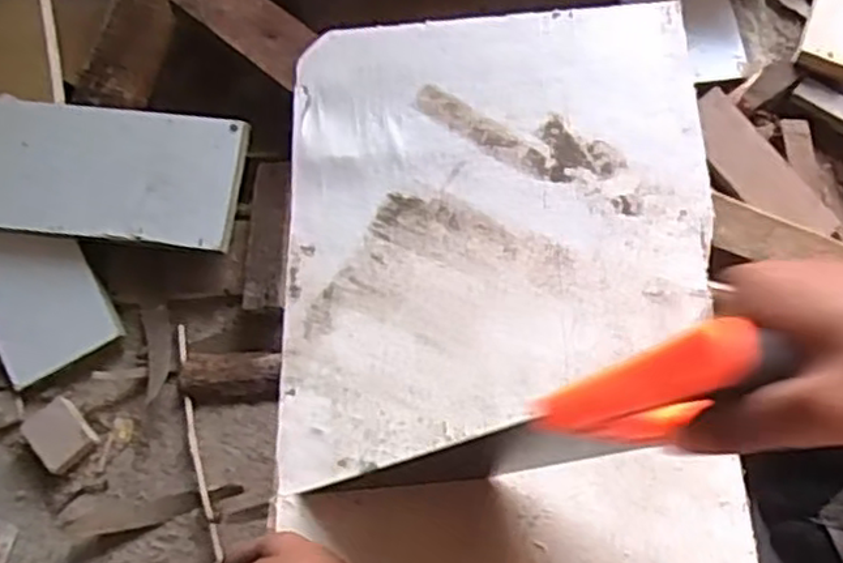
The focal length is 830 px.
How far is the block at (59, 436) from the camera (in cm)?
71.6
